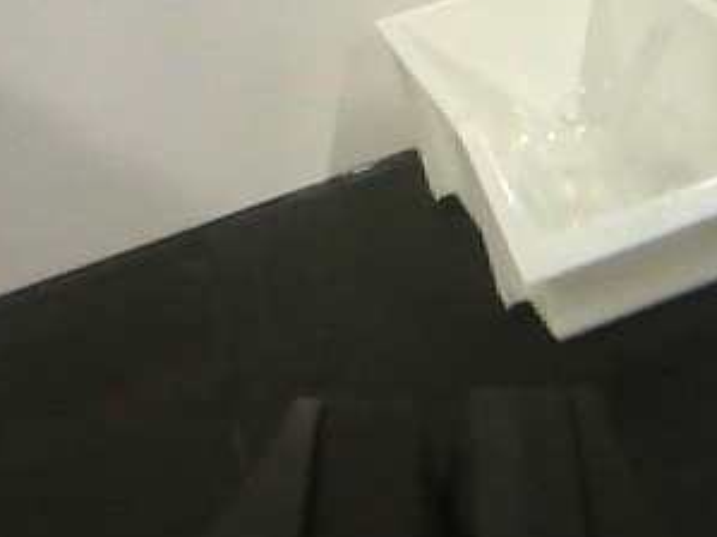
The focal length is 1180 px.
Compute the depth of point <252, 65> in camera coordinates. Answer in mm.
753 mm
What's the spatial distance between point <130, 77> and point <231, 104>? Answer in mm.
65 mm
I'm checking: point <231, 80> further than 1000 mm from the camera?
no
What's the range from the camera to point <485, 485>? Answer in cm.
9.9 cm
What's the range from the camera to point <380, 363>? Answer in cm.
60.4 cm
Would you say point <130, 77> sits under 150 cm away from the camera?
yes
